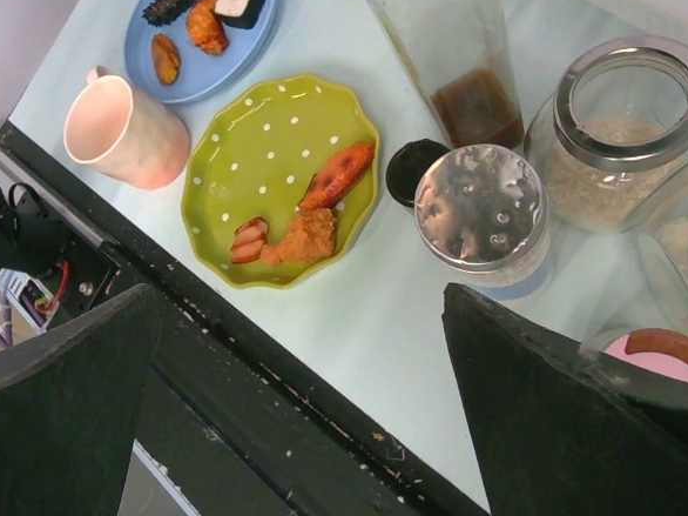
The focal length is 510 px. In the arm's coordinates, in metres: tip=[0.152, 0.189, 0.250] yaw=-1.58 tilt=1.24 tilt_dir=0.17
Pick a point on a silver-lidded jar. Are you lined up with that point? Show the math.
Silver-lidded jar: pixel (485, 212)
Going straight down, the gripper lands at: (463, 354)
Offset right in the image ~ 0.044 m
Offset up in the image ~ 0.048 m
Image right, in the arm's axes = (cos(yaw), sin(yaw)) = (cos(-1.58), sin(-1.58)) = (-0.009, -1.000)
Image up, in the arm's axes = (-sin(yaw), cos(yaw)) = (1.000, -0.009)
Move = offset right * image right + offset up * image up = 0.044 * (-0.009, -1.000) + 0.048 * (1.000, -0.009) = (0.048, -0.044) m
New position = tip + move = (0.152, 0.189) + (0.048, -0.044) = (0.200, 0.145) m
Distance to move = sqrt(0.048**2 + (-0.044)**2) = 0.065 m
Lined up (within 0.02 m)? 0.065 >= 0.02, so no
